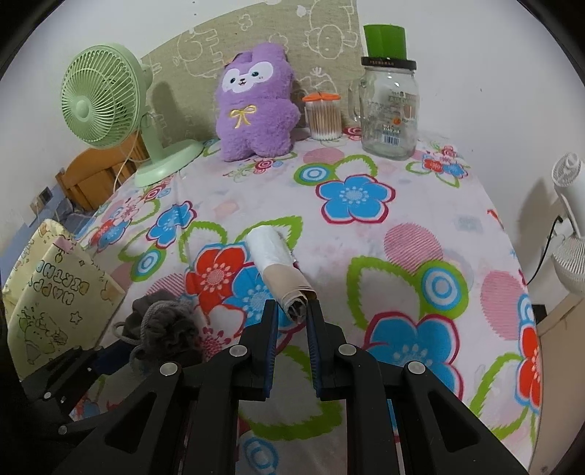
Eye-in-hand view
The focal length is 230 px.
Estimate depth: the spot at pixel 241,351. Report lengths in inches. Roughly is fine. 3in
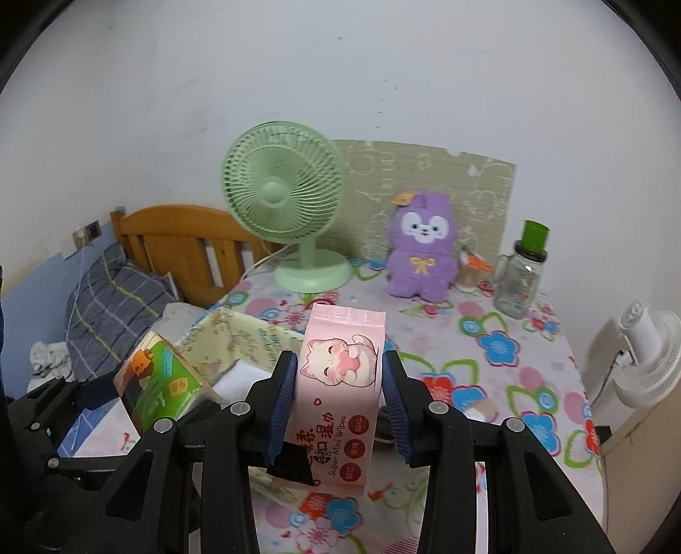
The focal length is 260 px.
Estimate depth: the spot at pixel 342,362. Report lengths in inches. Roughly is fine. 5in
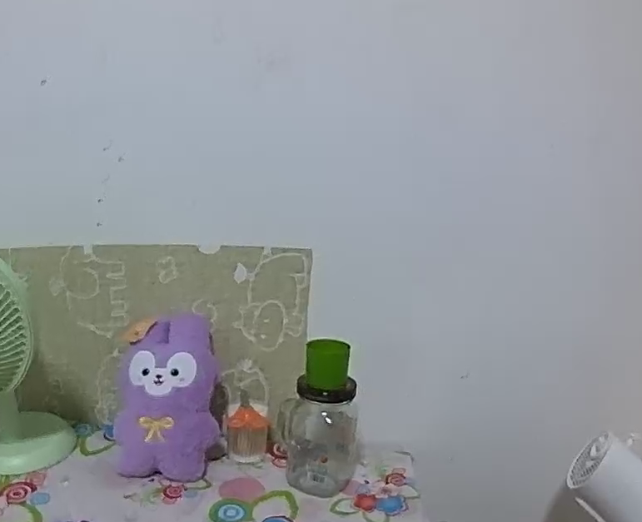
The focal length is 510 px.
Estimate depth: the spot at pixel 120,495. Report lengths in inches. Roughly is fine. 21in
